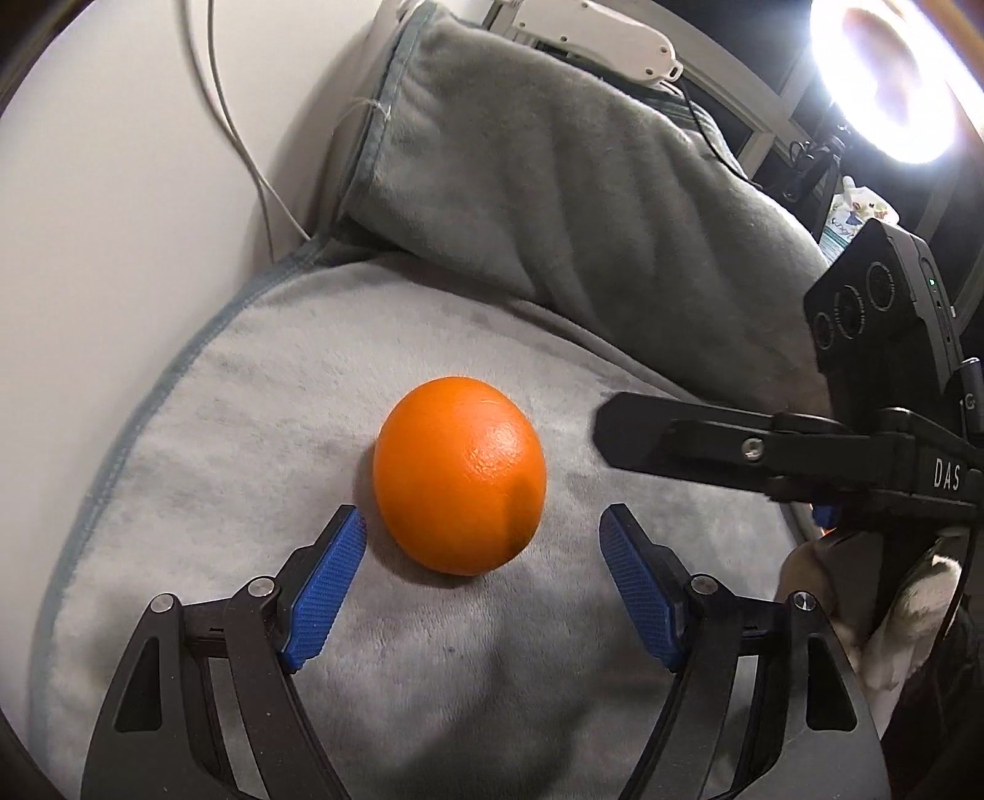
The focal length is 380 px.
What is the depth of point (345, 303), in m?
0.21
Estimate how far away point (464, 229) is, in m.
0.24
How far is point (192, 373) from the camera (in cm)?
14.2
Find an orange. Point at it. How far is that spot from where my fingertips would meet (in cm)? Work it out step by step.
Where the fingertips would meet: at (484, 507), depth ≈ 13.1 cm
Orange: at (460, 476), depth ≈ 11.1 cm
Ahead = object depth - fingertip depth = 11.1 - 13.1 = -2.0 cm
Right of the fingertips ≈ -0.7 cm
Down from the fingertips ≈ -1.5 cm
Total distance = √(ahead² + right² + down²) = √((-2.0)² + (-0.7)² + (-1.5)²) = 2.6 cm
